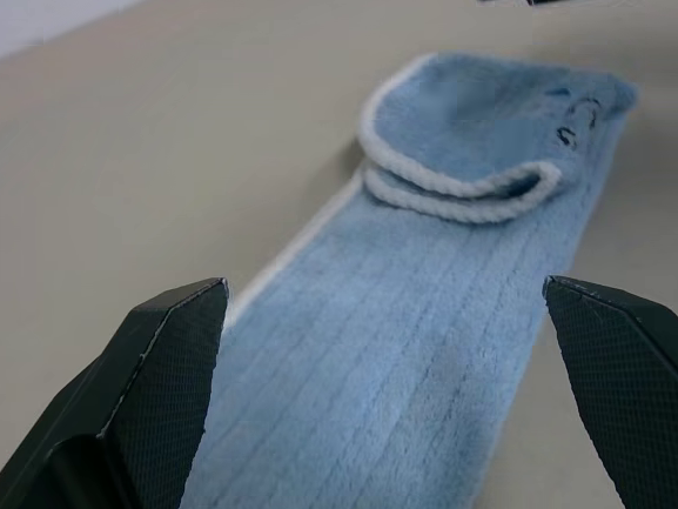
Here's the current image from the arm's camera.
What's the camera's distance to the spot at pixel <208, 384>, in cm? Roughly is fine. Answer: It's about 9cm away.
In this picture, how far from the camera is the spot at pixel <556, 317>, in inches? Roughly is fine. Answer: Looks like 4in.
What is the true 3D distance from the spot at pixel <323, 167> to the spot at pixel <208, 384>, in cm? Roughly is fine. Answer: 18cm or so.
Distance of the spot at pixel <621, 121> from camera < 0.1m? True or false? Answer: False
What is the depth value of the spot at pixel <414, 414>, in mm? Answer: About 144mm from the camera.
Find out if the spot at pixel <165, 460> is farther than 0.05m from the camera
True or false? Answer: True
